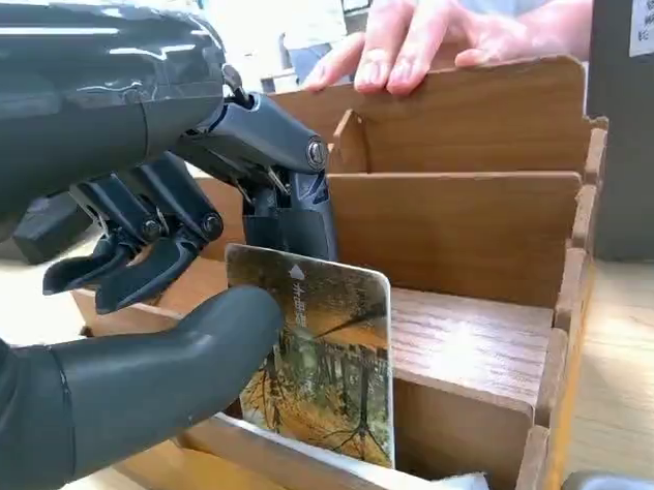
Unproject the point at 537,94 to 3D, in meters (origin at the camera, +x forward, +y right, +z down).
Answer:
(0.173, 0.079, -0.057)

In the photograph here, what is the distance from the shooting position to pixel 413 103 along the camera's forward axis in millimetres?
196

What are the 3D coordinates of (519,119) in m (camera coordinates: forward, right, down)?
(0.180, 0.075, -0.049)

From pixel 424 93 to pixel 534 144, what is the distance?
0.158 ft

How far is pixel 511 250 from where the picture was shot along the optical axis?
161 mm

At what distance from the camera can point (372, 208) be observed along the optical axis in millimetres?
177

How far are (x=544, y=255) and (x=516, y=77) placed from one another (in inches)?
2.75

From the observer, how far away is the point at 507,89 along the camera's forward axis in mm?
177

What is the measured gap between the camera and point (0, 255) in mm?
490

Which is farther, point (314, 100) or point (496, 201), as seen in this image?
point (314, 100)

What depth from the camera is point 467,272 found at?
0.173 metres

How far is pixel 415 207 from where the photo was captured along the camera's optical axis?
0.168 meters

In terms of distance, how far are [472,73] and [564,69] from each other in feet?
0.104

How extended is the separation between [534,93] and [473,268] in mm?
70

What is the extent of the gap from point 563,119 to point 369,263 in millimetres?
91

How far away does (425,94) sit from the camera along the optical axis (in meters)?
0.192

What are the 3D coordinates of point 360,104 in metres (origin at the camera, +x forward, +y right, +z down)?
(0.206, 0.015, -0.065)

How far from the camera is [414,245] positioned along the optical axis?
0.582 feet

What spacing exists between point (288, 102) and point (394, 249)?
9.7cm
